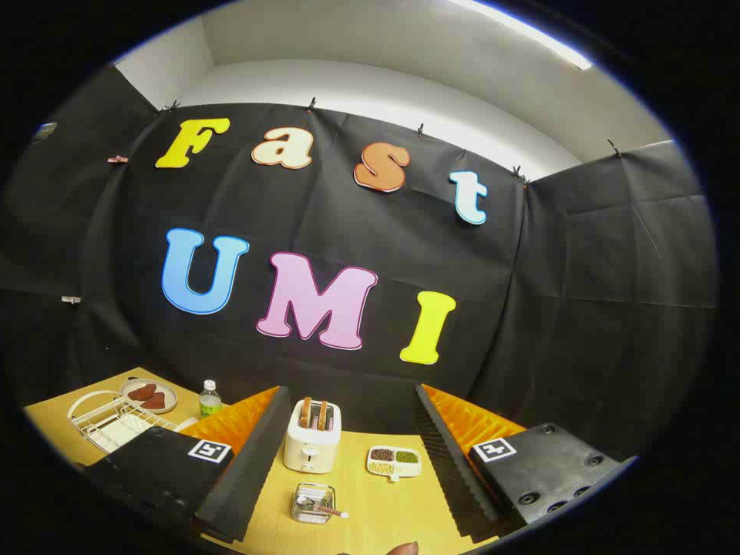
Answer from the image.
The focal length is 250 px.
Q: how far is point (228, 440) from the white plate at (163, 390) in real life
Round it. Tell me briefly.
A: approx 80 centimeters
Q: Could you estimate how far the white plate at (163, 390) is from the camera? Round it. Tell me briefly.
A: Depth: 51 centimeters.
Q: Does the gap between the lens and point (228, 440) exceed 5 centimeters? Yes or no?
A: yes
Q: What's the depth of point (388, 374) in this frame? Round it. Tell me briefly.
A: Estimated at 82 centimeters.
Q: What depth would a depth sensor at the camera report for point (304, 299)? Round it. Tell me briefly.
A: About 77 centimeters from the camera.
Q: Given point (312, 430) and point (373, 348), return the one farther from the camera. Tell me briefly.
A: That's point (373, 348).
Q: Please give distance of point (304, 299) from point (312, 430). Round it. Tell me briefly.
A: That's roughly 46 centimeters.
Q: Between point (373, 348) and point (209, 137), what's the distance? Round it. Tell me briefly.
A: It's about 117 centimeters.
